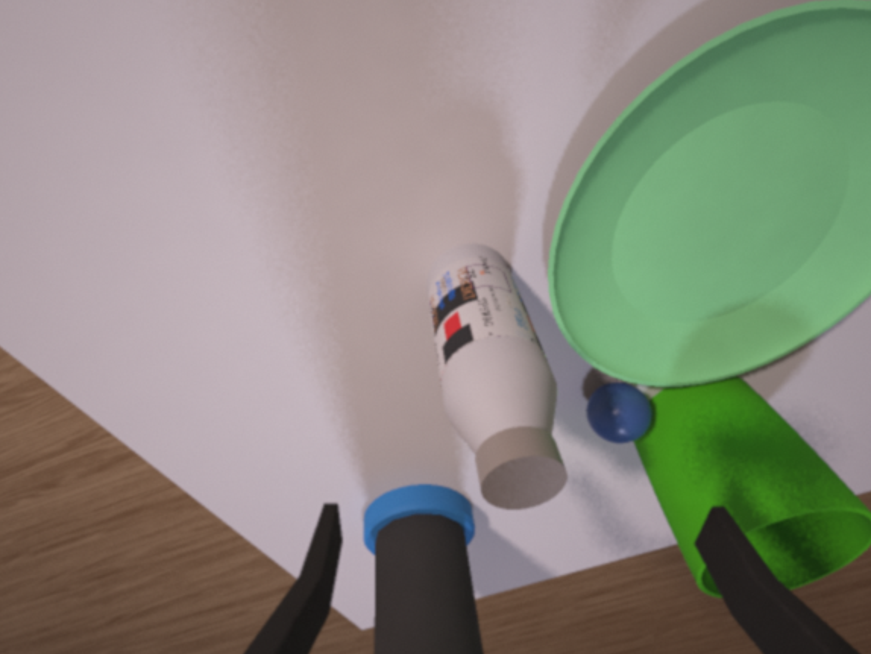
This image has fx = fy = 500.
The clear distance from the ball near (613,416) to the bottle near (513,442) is 9.1 centimeters.
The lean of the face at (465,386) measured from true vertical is 21°.
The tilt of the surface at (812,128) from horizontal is 0°.
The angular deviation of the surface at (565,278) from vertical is 63°.
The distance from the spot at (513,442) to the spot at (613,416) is 16.2 centimeters.
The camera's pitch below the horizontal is 54°.
